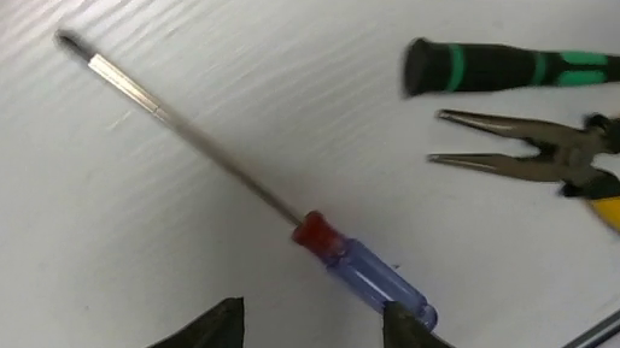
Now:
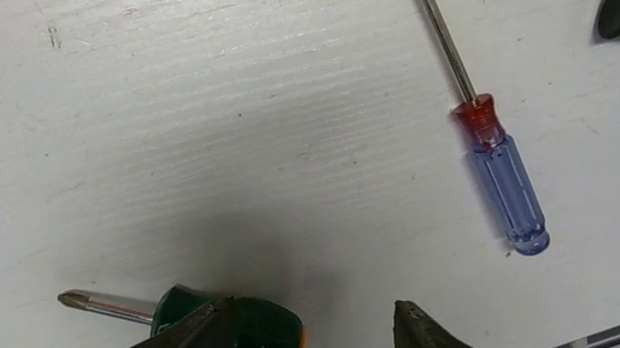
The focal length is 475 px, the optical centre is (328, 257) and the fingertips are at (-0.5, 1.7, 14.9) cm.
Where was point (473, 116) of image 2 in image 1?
[310, 237]
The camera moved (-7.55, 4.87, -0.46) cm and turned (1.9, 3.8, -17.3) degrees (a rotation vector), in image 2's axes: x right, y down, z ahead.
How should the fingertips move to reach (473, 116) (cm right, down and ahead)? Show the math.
In image 1: (310, 237)
Lens distortion: small
With the camera's turn undone = (310, 237) rotated by (-1.9, -3.8, 17.3) degrees = (283, 243)
Disparity in x = 283 - 473 = -190 px
Pixels from centre = 283 - 328 = -45 px
Depth = (focal length × move right - pixels from centre × move ahead) / disparity = (475 × (-7.55) - (-45) × (-0.46)) / (-190) = (-3586.25 - 20.7) / (-190) = -3606.95 / (-190) = 19.0 cm
Right of the camera = (x - centre x) × depth / focal length = (473 - 328) × 19.0 / 475 = 5.8 cm
Down from the camera = (y - centre y) × depth / focal length = (116 - 257) × 19.0 / 475 = -5.6 cm
Offset = (right, down, depth) - fingertips = (5.8, -5.6, 19.0) - (-0.5, 1.7, 14.9) = (6.3, -7.3, 4.1) cm
Between the fingers? no
